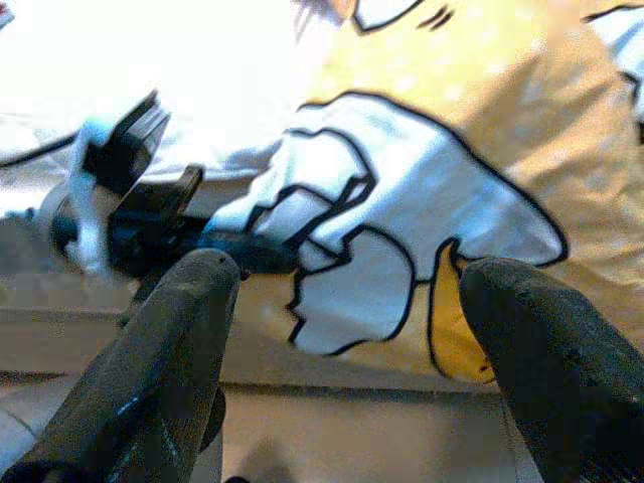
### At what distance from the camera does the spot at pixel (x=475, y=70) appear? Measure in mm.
Depth: 243 mm.

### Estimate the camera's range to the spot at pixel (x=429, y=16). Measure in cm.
It's about 27.7 cm away.

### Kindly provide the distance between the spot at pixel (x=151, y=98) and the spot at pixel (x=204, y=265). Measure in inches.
7.1 in

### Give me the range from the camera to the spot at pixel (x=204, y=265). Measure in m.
I'd say 0.088 m.

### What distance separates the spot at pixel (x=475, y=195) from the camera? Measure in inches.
10.4 in, roughly.

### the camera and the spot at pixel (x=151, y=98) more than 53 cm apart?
No.

